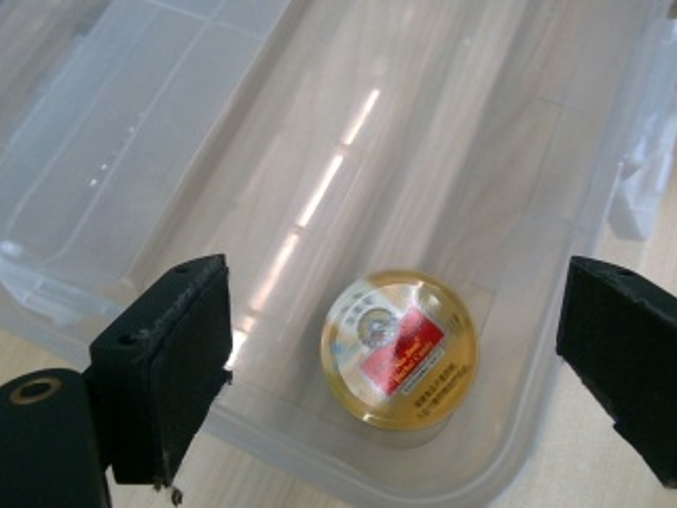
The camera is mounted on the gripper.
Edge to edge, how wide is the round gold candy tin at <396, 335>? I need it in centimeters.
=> 7.5 centimeters
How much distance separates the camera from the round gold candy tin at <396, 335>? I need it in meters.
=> 0.223 meters
